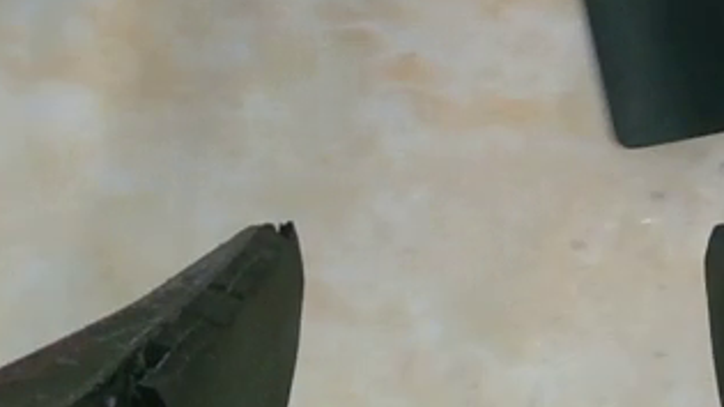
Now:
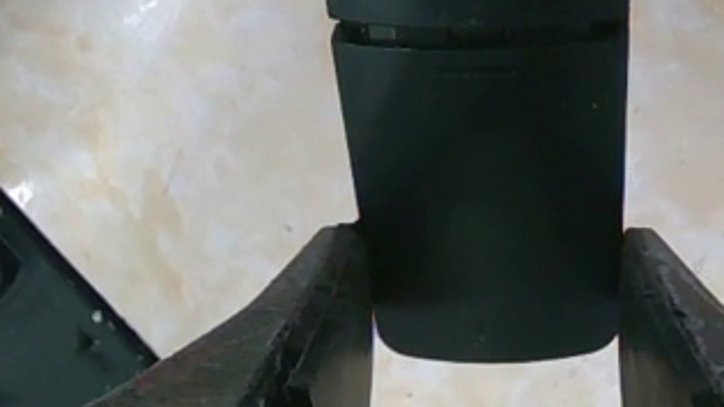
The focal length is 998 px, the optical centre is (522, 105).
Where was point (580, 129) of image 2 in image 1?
moved
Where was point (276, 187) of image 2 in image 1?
out of view
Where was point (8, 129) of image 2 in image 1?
out of view
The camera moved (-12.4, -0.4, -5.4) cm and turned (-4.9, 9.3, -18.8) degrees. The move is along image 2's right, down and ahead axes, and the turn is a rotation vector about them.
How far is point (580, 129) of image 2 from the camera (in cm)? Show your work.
Match in image 1: it moved, so can't triangulate
Depth ≈ 13.0 cm
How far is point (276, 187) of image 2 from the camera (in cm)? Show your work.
Match in image 1: out of view, so can't triangulate
Depth ≈ 36.0 cm
